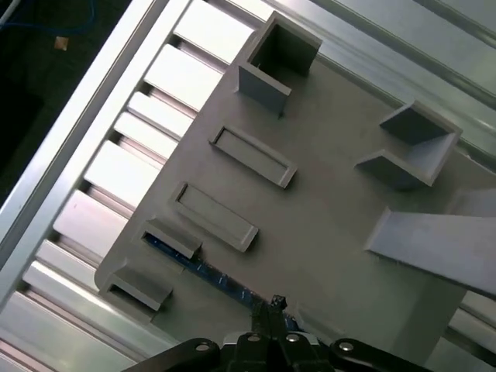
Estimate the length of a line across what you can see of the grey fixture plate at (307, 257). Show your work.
Physical size ≈ 21.6 cm
Edges: (174, 151), (445, 326)
Size in the image = √((445 - 174)² + (326 - 151)²) = 323 px
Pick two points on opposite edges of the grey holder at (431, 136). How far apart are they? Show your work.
Physical size ≈ 5.1 cm
Edges: (388, 184), (432, 110)
Size in the image = √((432 - 388)² + (184 - 110)²) = 86 px
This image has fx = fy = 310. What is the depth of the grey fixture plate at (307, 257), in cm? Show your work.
Distance from the camera = focal length × physical size / size in the image = 310 × 21.6 / 323 = 20.7 cm
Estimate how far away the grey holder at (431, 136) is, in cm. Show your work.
Distance from the camera = focal length × physical size / size in the image = 310 × 5.1 / 86 = 18.4 cm
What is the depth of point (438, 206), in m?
0.206
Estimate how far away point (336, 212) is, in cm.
20.4
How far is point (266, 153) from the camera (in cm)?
19.3
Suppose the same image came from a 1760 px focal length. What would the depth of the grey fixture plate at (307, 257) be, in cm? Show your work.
Distance from the camera = focal length × physical size / size in the image = 1760 × 21.6 / 323 = 117.7 cm
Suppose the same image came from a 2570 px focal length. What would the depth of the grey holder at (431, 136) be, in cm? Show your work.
Distance from the camera = focal length × physical size / size in the image = 2570 × 5.1 / 86 = 152.4 cm
